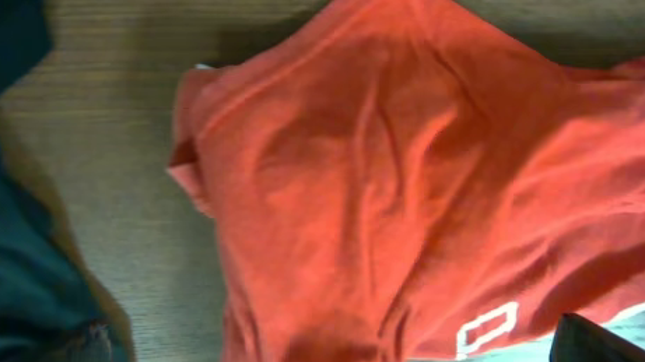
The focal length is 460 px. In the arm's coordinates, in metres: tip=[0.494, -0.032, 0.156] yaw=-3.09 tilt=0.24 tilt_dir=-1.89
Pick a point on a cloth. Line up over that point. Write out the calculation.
Cloth: pixel (456, 190)
Spot straight below the gripper: (312, 197)
Offset right in the picture ~ 0.071 m
Offset up in the picture ~ -0.002 m
Picture right, in the arm's axes = (cos(yaw), sin(yaw)) = (cos(-3.09), sin(-3.09)) = (-0.999, -0.052)
Picture up, in the arm's axes = (-sin(yaw), cos(yaw)) = (0.052, -0.999)
Move = offset right * picture right + offset up * picture up = 0.071 * (-0.999, -0.052) + (-0.002) * (0.052, -0.999) = (-0.071, -0.002) m
Goal = tip + move = (0.494, -0.032) + (-0.071, -0.002) = (0.423, -0.034) m
Length of the move = sqrt((-0.071)**2 + (-0.002)**2) = 0.071 m
Lined up already (within 0.02 m)? 0.071 >= 0.02, so no
